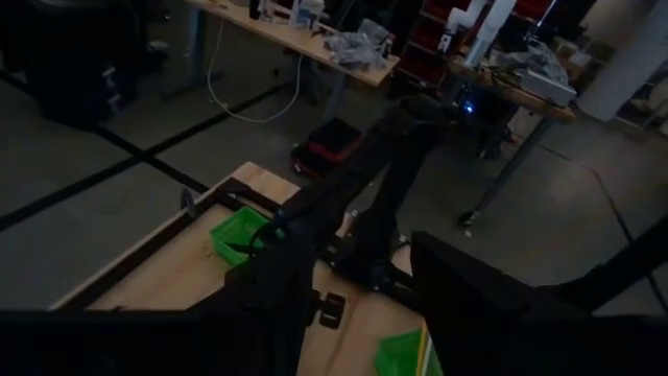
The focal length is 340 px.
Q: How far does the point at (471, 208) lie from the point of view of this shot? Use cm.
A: 269.0 cm.
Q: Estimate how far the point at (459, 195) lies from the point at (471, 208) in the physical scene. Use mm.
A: 153 mm.
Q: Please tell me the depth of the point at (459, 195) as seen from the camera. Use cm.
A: 279.4 cm.
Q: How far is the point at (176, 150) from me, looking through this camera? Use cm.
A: 215.2 cm.
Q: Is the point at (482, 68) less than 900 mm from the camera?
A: No.
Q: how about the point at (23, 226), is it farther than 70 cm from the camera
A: Yes.
